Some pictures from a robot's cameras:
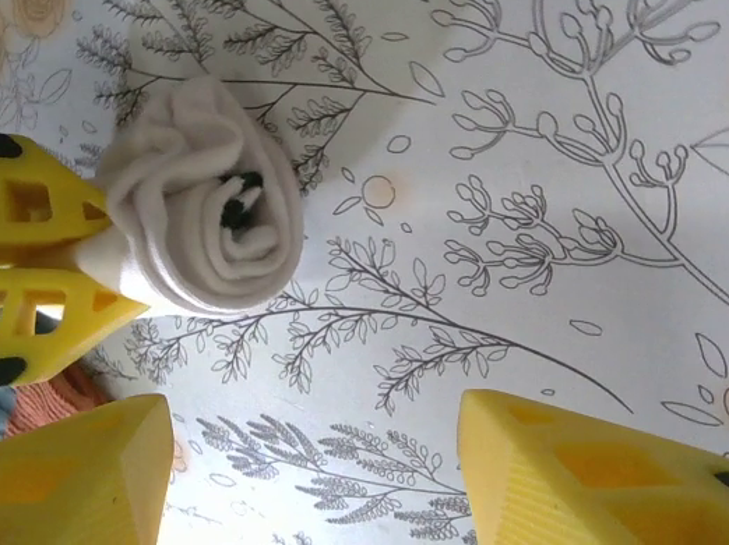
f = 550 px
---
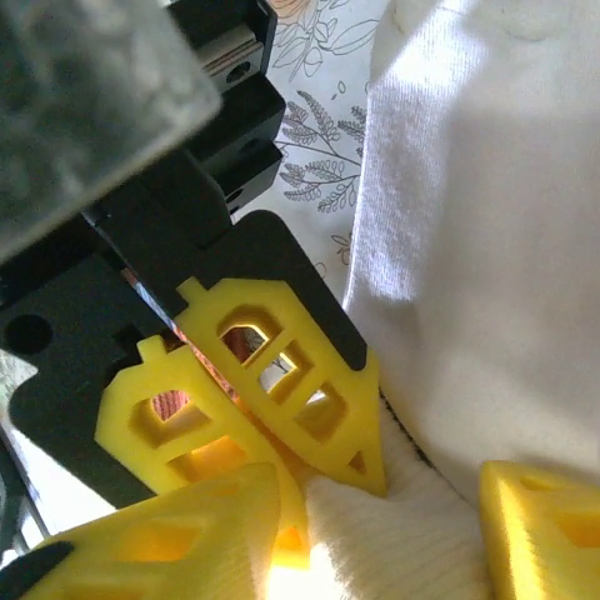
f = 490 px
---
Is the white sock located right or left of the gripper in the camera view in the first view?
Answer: left
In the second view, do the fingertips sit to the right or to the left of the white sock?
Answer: left
